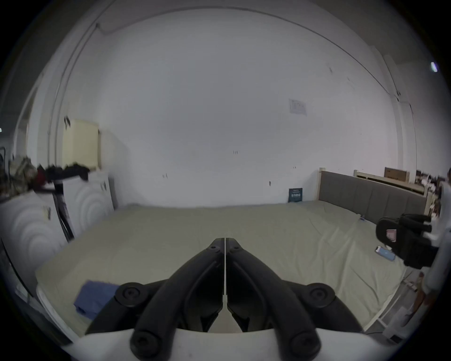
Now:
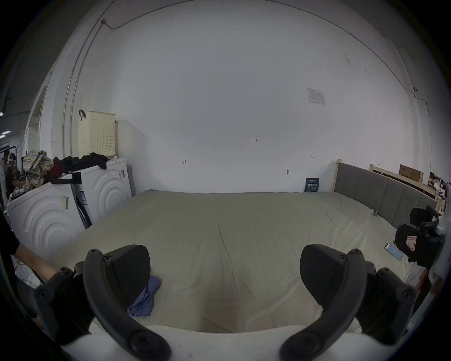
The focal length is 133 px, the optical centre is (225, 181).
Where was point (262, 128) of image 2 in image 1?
[243, 140]
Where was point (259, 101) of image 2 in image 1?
[240, 113]
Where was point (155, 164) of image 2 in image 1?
[136, 177]
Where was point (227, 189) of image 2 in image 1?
[209, 203]
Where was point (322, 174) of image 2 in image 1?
[305, 183]
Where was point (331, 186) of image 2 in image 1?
[315, 195]
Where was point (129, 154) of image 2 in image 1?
[111, 166]
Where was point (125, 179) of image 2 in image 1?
[106, 192]
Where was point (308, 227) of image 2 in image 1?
[291, 238]
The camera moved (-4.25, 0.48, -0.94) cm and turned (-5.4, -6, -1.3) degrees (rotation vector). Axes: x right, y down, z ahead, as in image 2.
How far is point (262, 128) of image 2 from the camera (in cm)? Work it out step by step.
In image 1: (243, 140)
Lens distortion: small
Without the rotation = (243, 140) rotated by (5.4, 6, 1.3) degrees = (259, 125)
Parallax in x = 259 - 262 = -3 px, too small to triangulate
Estimated depth ≈ 109.3 cm
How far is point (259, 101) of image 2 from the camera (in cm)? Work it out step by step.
In image 1: (240, 113)
Lens distortion: too large to triangulate
Estimated depth ≈ 102.6 cm
